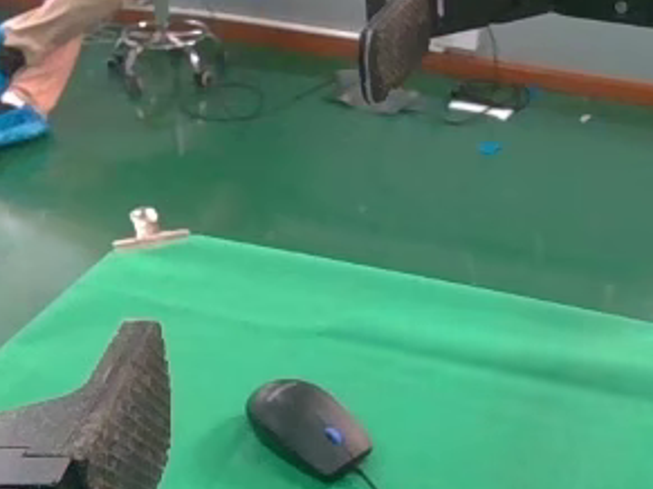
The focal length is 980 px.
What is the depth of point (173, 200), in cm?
258.7
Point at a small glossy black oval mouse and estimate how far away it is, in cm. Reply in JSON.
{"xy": [306, 425], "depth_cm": 72.2}
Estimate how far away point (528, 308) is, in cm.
89.2
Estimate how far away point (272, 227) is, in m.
2.48
